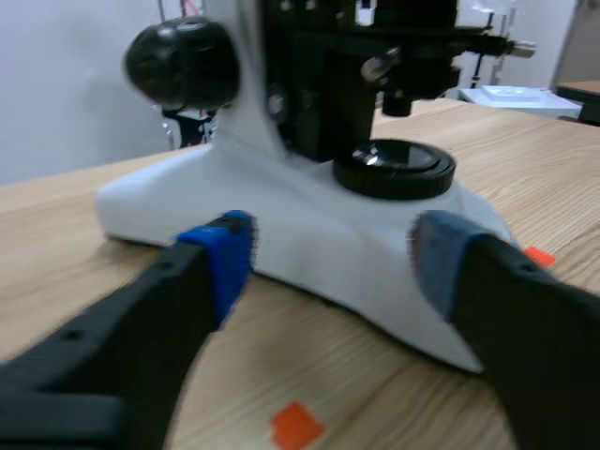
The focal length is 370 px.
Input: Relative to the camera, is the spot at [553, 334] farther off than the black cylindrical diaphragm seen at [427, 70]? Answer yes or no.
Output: No.
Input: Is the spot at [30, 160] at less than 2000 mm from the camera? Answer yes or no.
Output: Yes.
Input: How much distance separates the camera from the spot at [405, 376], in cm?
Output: 17.7 cm.
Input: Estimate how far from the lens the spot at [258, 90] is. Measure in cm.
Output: 22.2 cm.
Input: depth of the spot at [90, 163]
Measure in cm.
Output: 118.0 cm.
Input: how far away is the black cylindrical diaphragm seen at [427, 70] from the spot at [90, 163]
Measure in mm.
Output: 1273 mm.
